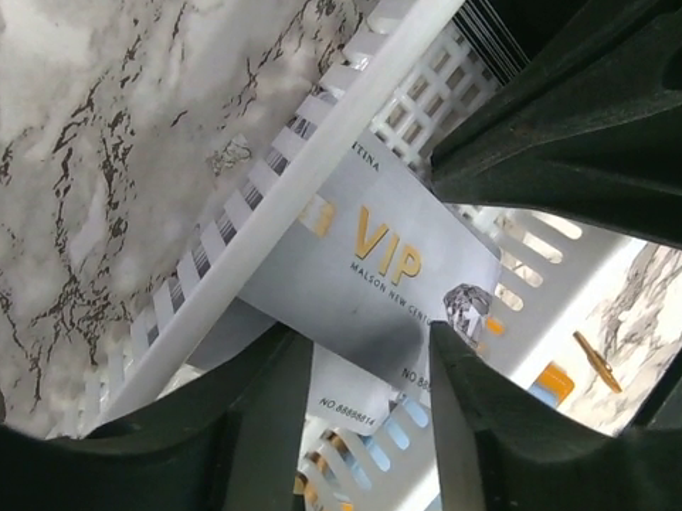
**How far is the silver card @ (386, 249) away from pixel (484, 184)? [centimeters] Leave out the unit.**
3.2

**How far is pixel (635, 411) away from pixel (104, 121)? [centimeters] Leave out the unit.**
30.7

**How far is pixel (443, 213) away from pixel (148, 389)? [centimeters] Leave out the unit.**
9.1

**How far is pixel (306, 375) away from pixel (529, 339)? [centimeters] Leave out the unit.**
7.2

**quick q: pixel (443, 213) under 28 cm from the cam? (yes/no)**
yes

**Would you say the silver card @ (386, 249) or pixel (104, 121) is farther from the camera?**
silver card @ (386, 249)

